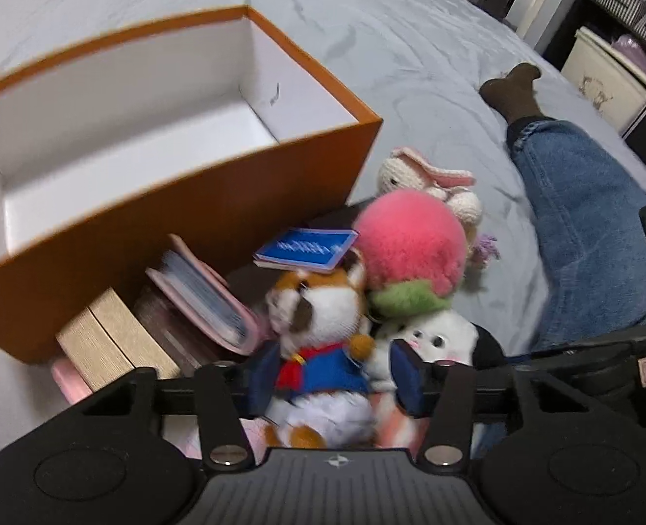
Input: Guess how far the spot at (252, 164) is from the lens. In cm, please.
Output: Around 18.5cm.
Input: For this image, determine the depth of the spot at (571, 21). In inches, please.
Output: I'd say 55.2in.
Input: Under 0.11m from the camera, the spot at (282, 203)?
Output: Nope.
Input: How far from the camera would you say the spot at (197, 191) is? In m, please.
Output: I'd estimate 0.175m.
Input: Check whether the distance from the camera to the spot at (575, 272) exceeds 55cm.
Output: Nope.
